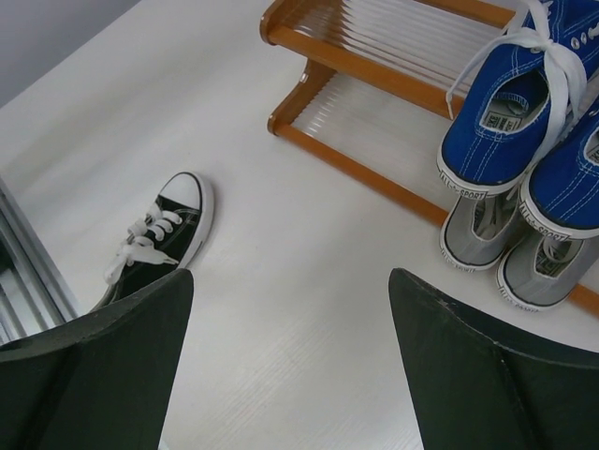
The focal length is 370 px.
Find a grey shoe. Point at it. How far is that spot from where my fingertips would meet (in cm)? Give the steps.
Where the fingertips would meet: pixel (290, 278), depth ≈ 14.9 cm
Grey shoe: pixel (479, 229), depth ≈ 35.8 cm
Forward = object depth - fingertip depth = 35.8 - 14.9 = 20.9 cm
Right of the fingertips ≈ 18.1 cm
Down from the fingertips ≈ -1.9 cm
Straight-line distance = sqrt(forward^2 + right^2 + down^2) = sqrt(20.9^2 + 18.1^2 + (-1.9)^2) = 27.7 cm
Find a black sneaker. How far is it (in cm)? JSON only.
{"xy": [165, 239], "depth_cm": 47.9}
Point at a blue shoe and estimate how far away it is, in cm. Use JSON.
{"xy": [560, 191], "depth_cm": 24.4}
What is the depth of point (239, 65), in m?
0.64
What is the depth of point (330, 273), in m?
0.46
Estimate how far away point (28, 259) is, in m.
0.56
